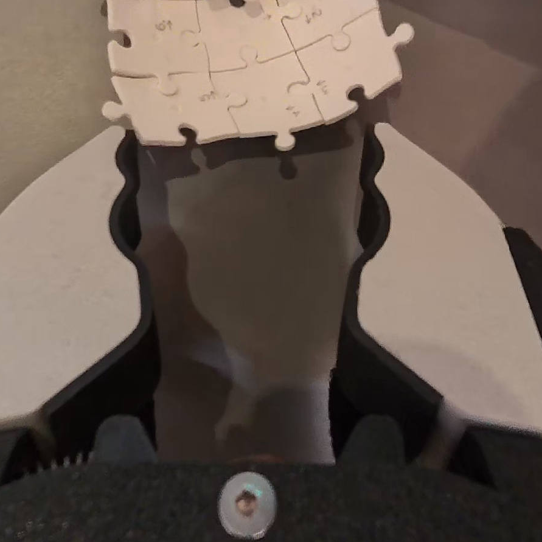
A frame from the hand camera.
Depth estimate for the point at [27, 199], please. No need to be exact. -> about 9 centimetres
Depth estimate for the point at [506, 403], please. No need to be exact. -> about 7 centimetres
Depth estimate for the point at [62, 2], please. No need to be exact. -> about 13 centimetres
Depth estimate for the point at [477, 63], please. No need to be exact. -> about 16 centimetres
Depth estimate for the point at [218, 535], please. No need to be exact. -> about 5 centimetres
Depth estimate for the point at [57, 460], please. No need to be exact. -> about 7 centimetres
